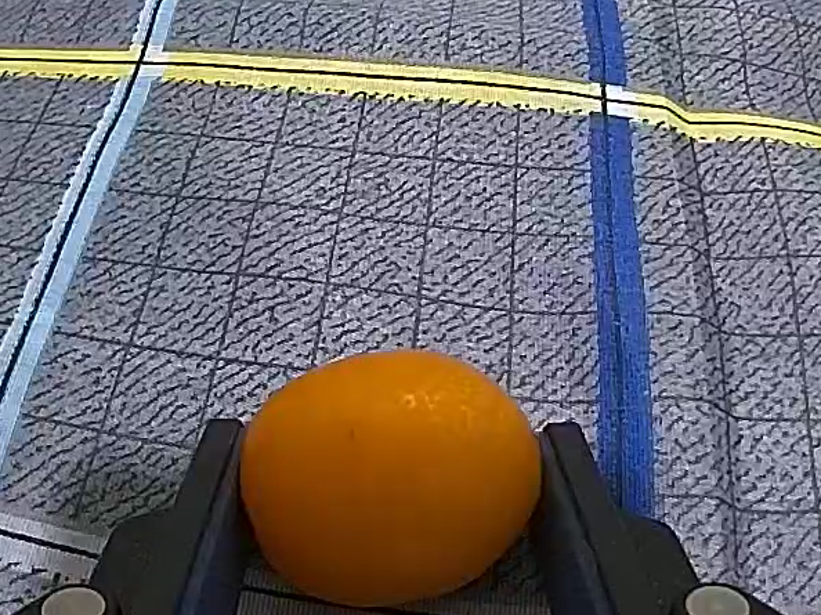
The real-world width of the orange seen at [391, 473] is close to 0.037m.
